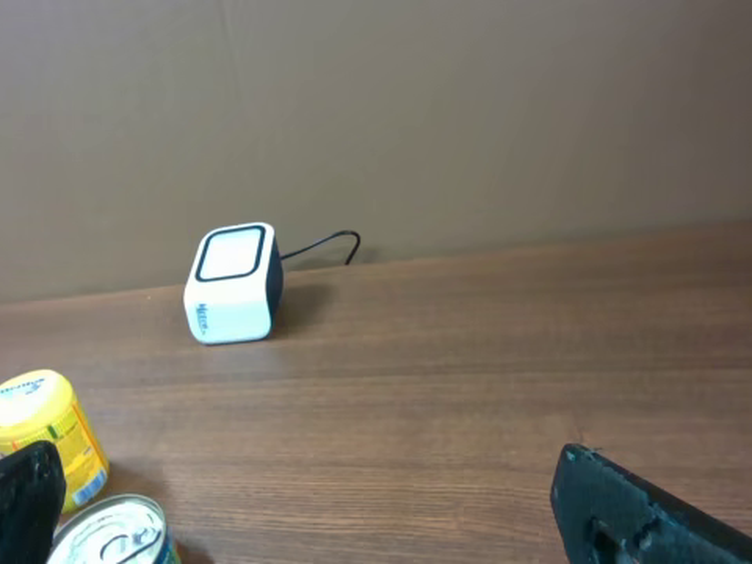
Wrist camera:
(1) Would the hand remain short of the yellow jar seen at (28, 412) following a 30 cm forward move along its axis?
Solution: No
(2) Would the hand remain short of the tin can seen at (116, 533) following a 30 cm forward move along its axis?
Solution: No
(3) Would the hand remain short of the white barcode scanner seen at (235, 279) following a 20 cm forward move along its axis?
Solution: Yes
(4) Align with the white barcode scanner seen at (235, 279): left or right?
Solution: Left
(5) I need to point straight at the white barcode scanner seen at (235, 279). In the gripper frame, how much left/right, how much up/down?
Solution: 7.7 cm left, 14.4 cm down
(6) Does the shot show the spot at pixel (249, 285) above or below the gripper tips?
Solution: Above
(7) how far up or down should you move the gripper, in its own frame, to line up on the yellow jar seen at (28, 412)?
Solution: 14.4 cm down
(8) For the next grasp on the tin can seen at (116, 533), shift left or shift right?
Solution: Left
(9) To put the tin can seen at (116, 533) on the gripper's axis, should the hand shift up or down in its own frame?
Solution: Down
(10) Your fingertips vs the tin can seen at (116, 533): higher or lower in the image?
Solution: Higher
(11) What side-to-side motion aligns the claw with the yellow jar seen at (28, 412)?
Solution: 18.4 cm left
